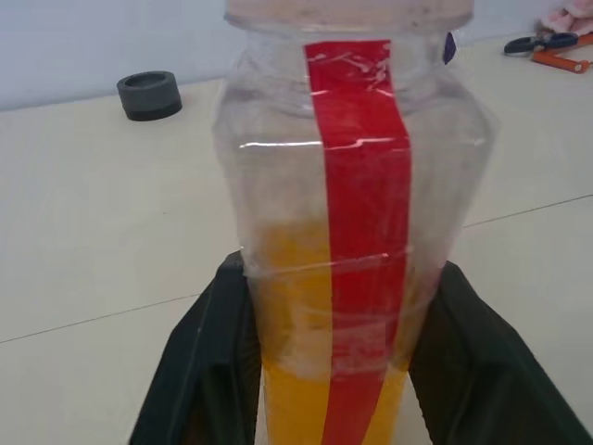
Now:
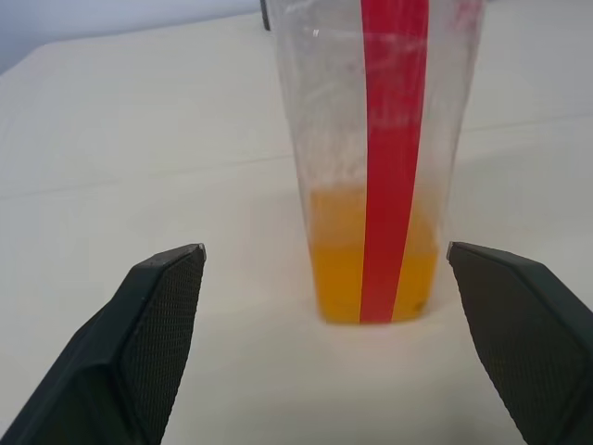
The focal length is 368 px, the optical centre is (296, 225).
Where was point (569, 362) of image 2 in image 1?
on the gripper
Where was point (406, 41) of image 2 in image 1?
moved
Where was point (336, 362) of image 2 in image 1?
out of view
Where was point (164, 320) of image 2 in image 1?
on the gripper
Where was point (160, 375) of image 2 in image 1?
on the gripper
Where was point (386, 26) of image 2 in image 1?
moved
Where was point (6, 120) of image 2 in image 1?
out of view
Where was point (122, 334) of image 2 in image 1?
on the gripper
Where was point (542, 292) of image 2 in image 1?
on the gripper
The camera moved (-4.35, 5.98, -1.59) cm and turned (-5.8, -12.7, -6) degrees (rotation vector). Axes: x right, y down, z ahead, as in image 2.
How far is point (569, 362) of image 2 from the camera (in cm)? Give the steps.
Match in image 1: it moves with the camera, so can't triangulate
Depth by eye ≈ 6.0 cm
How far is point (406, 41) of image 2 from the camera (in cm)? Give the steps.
Match in image 1: it moved, so can't triangulate
Depth by eye ≈ 7.6 cm
